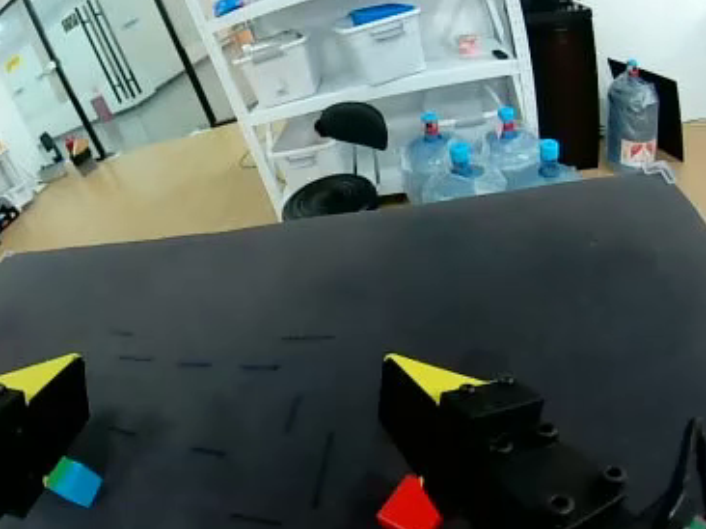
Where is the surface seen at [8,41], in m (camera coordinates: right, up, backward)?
(-3.599, 2.412, -2.725)

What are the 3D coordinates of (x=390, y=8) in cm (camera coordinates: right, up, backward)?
(19.3, 92.4, -130.0)

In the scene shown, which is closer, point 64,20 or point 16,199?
point 64,20

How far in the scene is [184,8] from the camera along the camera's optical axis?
268.2cm

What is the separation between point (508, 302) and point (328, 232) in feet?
0.719

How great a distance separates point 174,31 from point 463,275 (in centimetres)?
348.5

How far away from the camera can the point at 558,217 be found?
0.386 m

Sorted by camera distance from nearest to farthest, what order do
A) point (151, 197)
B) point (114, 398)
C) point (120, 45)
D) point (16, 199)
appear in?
point (114, 398) < point (151, 197) < point (120, 45) < point (16, 199)

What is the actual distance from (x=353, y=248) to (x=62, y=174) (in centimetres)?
478.9

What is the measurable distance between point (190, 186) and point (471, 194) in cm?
209.6

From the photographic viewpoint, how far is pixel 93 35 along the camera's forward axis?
9.217 ft

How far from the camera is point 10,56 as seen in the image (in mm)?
2858

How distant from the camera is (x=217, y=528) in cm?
22.3

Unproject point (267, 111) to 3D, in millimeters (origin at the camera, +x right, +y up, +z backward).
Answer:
(-316, 591, -1468)

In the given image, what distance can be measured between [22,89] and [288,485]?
5.117 m

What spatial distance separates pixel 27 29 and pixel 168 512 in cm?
473.4

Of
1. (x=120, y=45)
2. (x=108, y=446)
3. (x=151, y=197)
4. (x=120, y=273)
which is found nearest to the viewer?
(x=108, y=446)

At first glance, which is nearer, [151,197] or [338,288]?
[338,288]

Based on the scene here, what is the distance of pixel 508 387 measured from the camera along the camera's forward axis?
87 millimetres

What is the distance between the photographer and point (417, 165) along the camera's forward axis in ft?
4.189

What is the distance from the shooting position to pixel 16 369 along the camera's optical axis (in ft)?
1.220

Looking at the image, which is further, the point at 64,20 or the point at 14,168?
the point at 14,168

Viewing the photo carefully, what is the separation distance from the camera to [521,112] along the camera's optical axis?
136.2cm
